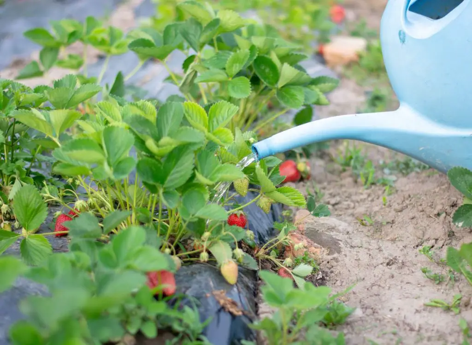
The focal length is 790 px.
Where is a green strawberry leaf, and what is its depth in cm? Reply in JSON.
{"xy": [150, 49], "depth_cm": 107.8}
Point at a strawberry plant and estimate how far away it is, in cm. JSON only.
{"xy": [204, 64], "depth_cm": 108.4}
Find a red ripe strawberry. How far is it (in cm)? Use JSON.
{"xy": [162, 281], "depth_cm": 84.5}
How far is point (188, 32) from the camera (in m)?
1.117
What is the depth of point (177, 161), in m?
0.862
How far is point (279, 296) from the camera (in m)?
0.806
